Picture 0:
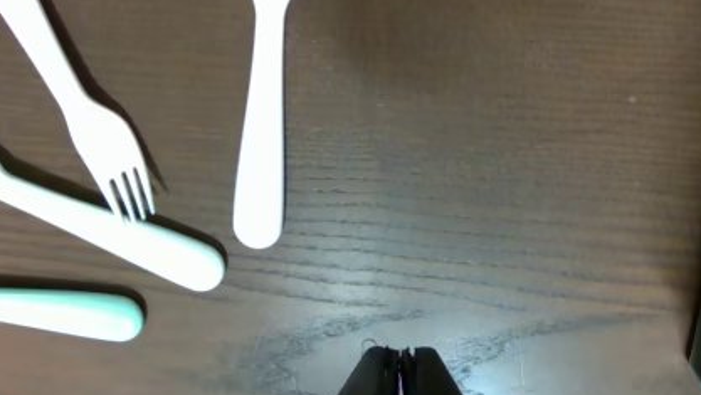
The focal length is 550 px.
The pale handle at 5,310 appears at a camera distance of 26.6 cm.
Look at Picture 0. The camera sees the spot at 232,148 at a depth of 24.7 cm.
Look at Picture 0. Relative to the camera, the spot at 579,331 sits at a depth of 24.9 cm.
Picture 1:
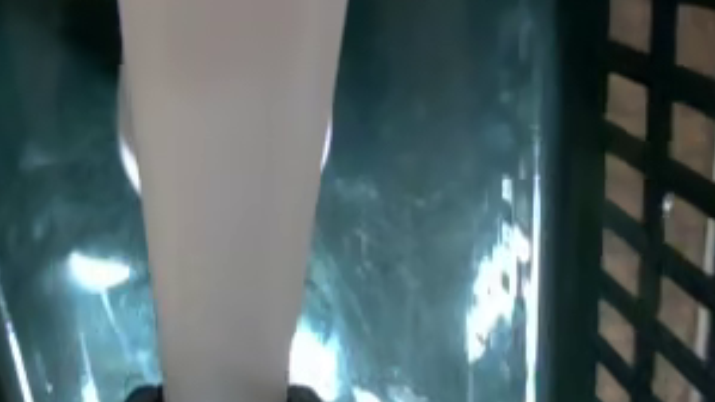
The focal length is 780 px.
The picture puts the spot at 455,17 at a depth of 12.6 cm.
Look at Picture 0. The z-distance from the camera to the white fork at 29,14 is 23.7 cm.
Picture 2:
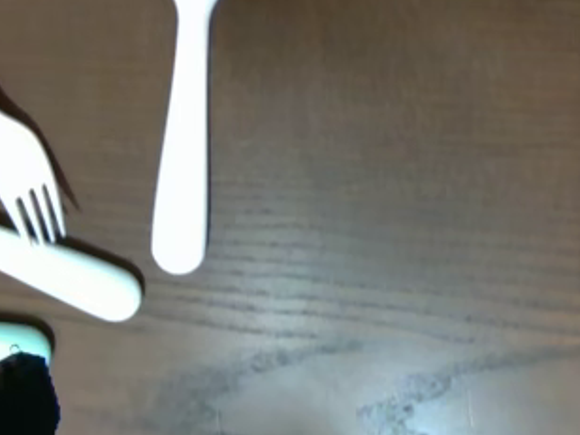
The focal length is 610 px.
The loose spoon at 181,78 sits 24.2 cm from the camera.
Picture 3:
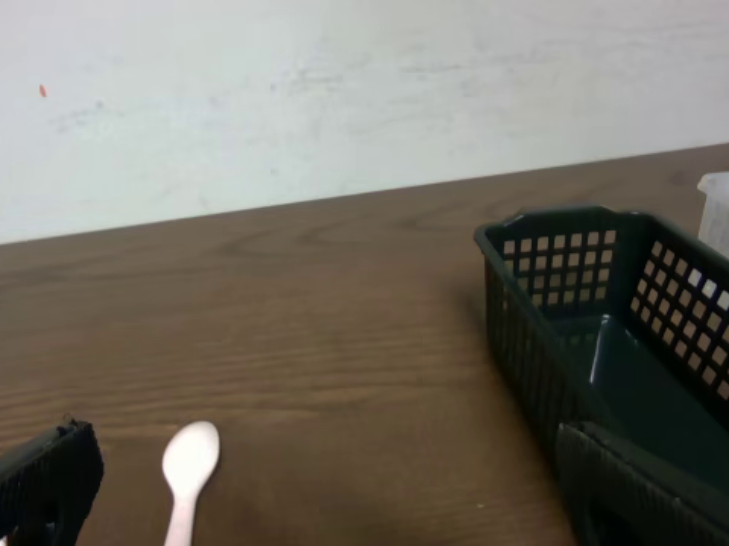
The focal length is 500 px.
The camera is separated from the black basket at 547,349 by 25.4 cm.
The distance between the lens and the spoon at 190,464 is 28.0 cm.
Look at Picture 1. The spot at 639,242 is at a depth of 12.4 cm.
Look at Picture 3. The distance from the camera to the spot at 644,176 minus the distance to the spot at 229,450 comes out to 33.0 cm.
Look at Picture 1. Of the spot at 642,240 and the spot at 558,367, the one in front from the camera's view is the spot at 642,240.
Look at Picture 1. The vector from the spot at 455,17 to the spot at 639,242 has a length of 4.3 cm.
